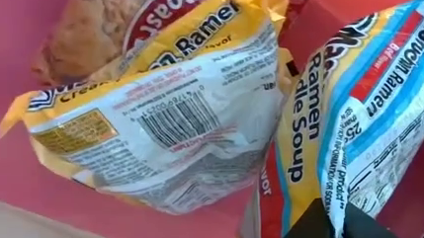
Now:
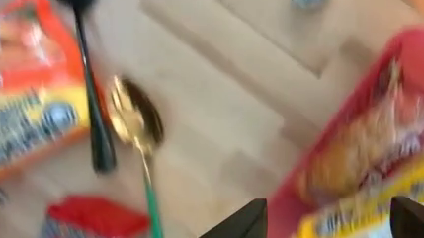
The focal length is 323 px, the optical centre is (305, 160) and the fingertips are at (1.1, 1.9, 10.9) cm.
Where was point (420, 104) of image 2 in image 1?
out of view
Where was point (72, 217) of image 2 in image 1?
out of view
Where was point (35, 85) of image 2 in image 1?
out of view
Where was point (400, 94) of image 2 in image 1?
out of view
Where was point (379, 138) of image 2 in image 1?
out of view
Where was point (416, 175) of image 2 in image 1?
[183, 29]
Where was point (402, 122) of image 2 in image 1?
out of view
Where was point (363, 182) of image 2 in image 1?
[123, 50]
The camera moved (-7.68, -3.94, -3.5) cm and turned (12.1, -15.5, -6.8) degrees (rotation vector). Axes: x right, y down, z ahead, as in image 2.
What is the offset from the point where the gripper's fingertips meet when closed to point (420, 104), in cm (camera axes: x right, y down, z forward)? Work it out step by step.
Match in image 1: out of view, so can't triangulate
Depth by eye ~ 21.6 cm
Right of the camera = (x - centre x) * depth / focal length = (420 - 305) * 21.6 / 323 = 7.7 cm
Down from the camera = (y - centre y) * depth / focal length = (104 - 160) * 21.6 / 323 = -3.7 cm
From the fingertips = (right, down, depth) - fingertips = (7.7, -3.7, 21.6) - (1.1, 1.9, 10.9) = (6.6, -5.6, 10.7) cm
Between the fingers? no
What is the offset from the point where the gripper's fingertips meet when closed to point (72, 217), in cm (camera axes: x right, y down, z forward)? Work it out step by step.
Match in image 1: out of view, so can't triangulate
Depth by eye ~ 23.7 cm
Right of the camera ~ -17.3 cm
Down from the camera ~ 4.3 cm
From the fingertips = (right, down, depth) - fingertips = (-17.3, 4.3, 23.7) - (1.1, 1.9, 10.9) = (-18.4, 2.4, 12.8) cm
Between the fingers? no
